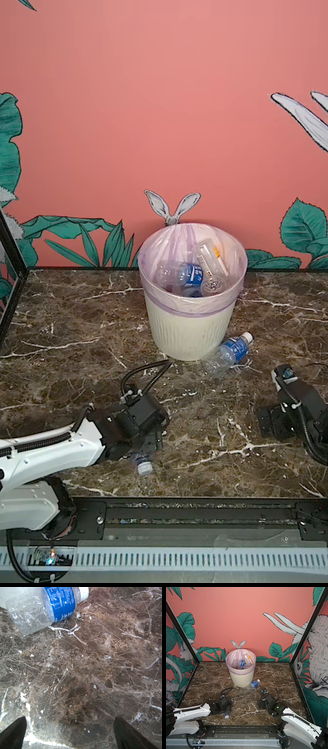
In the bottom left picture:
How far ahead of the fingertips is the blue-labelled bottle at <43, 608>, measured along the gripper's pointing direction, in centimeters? 13.2
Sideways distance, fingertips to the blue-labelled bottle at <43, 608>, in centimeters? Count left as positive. 4.5
